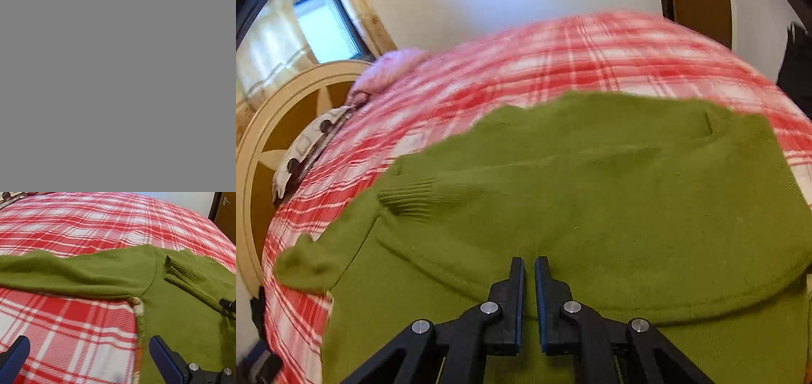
As far as I can tell, the spot at (77, 209) is 53.5 cm from the camera.
In camera coordinates, the spot at (44, 194) has a depth of 82.5 cm.
The distance between the lens and the spot at (138, 269) is 27.2 cm.
